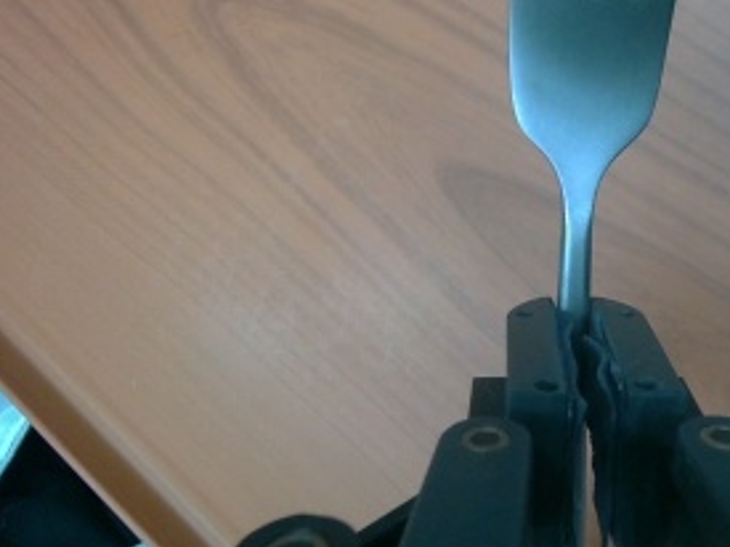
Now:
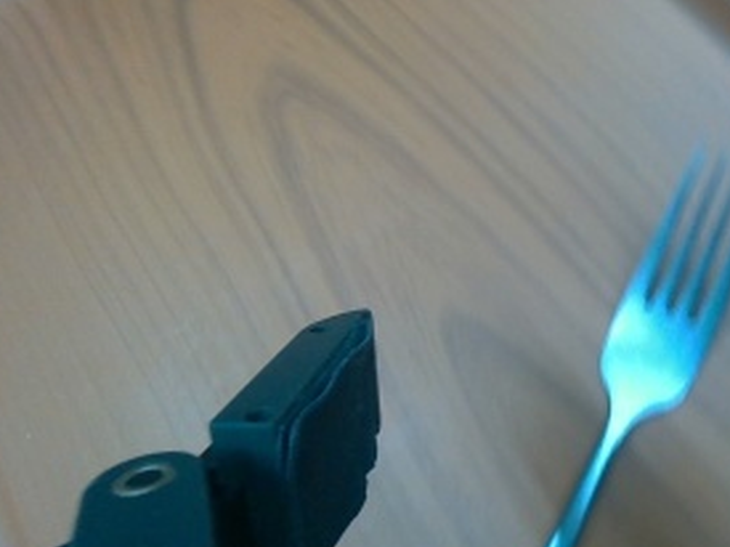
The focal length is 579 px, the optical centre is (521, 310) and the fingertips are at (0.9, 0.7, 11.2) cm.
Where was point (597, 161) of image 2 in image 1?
out of view
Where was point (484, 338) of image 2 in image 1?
[482, 180]
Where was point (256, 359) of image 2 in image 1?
[288, 261]
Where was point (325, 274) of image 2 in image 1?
[319, 167]
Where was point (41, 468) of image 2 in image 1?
[159, 407]
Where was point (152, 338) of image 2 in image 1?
[195, 272]
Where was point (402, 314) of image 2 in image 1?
[400, 181]
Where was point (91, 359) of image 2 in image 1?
[154, 307]
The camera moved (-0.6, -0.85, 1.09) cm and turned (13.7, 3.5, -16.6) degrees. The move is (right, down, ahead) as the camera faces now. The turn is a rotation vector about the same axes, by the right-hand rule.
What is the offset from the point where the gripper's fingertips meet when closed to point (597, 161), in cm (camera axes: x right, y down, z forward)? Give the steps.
Same point in image 1: out of view, so can't triangulate
Depth by eye ~ 16.4 cm
Right of the camera = (x - centre x) * depth / focal length = (597 - 521) * 16.4 / 579 = 2.2 cm
Down from the camera = (y - centre y) * depth / focal length = (161 - 310) * 16.4 / 579 = -4.2 cm
Offset = (right, down, depth) - fingertips = (2.2, -4.2, 16.4) - (0.9, 0.7, 11.2) = (1.3, -4.9, 5.2) cm
If I closed now, would that point be between the fingertips? no
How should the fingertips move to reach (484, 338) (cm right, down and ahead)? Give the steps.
Same point in image 1: (482, 180)
Lens distortion: small
Corrected for the turn = (482, 180) rotated by (-13.7, -3.5, 16.6) degrees = (466, 308)
Parallax in y = 308 - 338 = -30 px
Pixels from centre = 308 - 310 = -2 px
Depth = (focal length * move down - pixels from centre * move ahead) / parallax = (579 * (-0.85) - (-2) * 1.09) / (-30) = (-492.15 - (-2.18)) / (-30) = -489.97 / (-30) = 16.3 cm
Right of the camera = (x - centre x) * depth / focal length = (484 - 521) * 16.3 / 579 = -1.0 cm
Down from the camera = (y - centre y) * depth / focal length = (338 - 310) * 16.3 / 579 = 0.8 cm
Offset = (right, down, depth) - fingertips = (-1.0, 0.8, 16.3) - (0.9, 0.7, 11.2) = (-1.9, 0.1, 5.1) cm
If I closed now, would that point be between the fingertips? no
